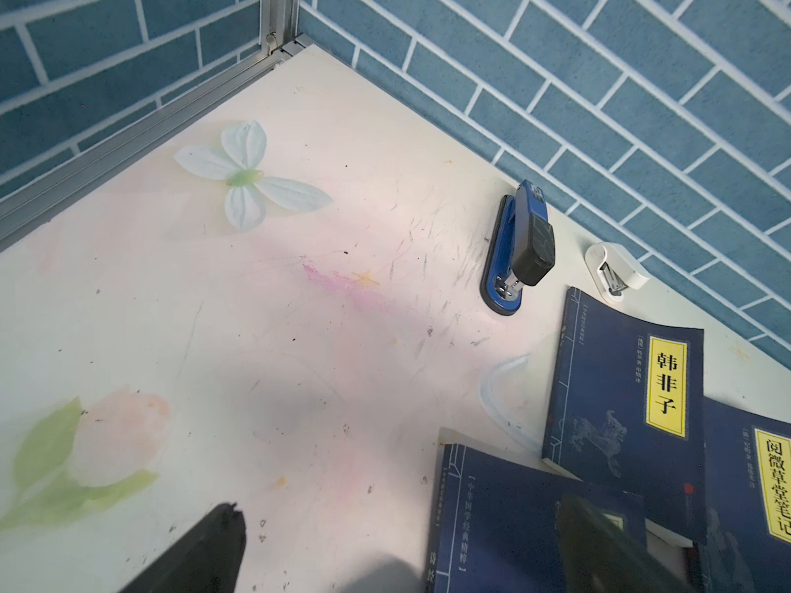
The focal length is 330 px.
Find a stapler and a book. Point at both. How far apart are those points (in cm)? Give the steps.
Stapler: pixel (521, 256), depth ~ 27.2 cm
Book: pixel (626, 400), depth ~ 29.2 cm
Difference in the image plane ~ 15.2 cm
Depth difference = 29.2 - 27.2 = 2.0 cm
Total distance = sqrt(difference in the image plane**2 + depth difference**2) = sqrt(15.2**2 + 2.0**2) = 15.3 cm
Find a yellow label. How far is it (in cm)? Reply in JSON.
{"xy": [774, 447], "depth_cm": 32.3}
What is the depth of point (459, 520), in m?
0.197
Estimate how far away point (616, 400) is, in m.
0.290
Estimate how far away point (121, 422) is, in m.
0.174
